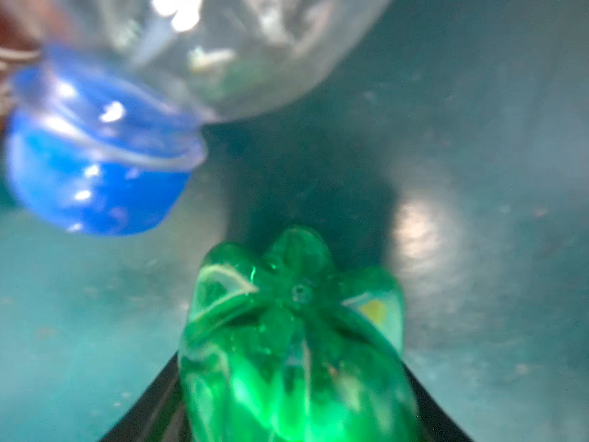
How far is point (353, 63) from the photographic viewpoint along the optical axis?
0.07 m

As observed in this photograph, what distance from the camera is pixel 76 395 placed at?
5.51 inches

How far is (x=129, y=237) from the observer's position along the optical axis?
0.312ft

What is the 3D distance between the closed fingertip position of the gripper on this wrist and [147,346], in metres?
0.07

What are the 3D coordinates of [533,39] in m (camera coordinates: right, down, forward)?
(0.058, -0.041, 0.063)

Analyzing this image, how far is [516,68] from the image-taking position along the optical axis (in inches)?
2.56

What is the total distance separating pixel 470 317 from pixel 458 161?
0.05m

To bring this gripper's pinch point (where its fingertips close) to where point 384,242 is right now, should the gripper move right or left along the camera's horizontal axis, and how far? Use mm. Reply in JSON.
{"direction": "right", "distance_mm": 39}

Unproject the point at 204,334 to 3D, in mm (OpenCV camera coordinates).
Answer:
(-24, 28, 66)

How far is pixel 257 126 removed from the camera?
0.247 feet

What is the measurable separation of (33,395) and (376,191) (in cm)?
22.4

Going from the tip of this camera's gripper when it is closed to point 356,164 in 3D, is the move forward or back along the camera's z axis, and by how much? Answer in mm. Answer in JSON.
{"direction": "back", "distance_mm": 20}

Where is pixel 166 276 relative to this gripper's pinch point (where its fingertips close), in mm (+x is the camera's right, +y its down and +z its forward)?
(-45, -23, 4)

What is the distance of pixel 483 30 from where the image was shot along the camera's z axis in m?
0.06

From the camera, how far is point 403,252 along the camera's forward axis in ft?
0.29

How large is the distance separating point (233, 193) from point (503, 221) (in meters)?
0.09

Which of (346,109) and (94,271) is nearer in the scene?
(346,109)

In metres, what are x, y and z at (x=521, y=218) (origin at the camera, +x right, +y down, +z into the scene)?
(0.067, -0.001, 0.079)

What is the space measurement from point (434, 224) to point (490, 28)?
5.0cm

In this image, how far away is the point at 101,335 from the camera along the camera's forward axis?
0.12 metres

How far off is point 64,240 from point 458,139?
0.15 meters

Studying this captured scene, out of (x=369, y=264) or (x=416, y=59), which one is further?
(x=369, y=264)

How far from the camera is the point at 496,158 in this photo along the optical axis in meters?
0.07

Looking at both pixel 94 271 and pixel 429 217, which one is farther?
pixel 94 271

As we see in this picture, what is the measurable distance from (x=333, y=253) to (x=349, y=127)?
0.04m
